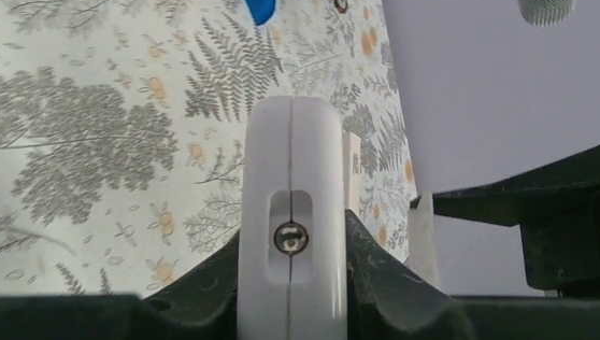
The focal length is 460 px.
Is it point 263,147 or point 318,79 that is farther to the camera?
point 318,79

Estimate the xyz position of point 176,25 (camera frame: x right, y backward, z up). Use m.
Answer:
(-0.095, -0.357, 0.112)

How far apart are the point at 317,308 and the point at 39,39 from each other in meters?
0.26

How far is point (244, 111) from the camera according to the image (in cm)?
42.1

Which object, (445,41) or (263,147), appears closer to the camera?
(263,147)

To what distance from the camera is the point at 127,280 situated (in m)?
0.30

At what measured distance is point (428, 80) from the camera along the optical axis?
2.625ft

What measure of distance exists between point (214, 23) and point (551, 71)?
561 mm

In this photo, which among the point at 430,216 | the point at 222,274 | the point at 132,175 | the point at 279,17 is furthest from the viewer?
the point at 279,17

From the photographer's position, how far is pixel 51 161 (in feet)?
0.86

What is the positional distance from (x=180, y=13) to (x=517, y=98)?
0.59 metres

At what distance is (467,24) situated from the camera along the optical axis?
747 millimetres

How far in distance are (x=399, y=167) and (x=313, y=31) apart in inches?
12.11

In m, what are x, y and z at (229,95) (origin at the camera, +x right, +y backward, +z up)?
(-0.061, -0.403, 0.065)

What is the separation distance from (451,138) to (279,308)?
791 millimetres

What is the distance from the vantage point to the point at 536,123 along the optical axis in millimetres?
734

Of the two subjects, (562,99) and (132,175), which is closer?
(132,175)

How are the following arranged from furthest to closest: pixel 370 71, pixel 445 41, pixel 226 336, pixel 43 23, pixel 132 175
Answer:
1. pixel 445 41
2. pixel 370 71
3. pixel 132 175
4. pixel 43 23
5. pixel 226 336

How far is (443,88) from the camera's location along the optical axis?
0.79m

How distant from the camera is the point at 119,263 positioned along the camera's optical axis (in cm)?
29.4

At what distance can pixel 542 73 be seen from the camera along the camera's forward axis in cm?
71.2

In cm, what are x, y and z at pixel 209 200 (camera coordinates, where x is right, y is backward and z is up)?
(-7.2, -36.9, -2.4)

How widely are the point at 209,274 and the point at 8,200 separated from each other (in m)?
0.20
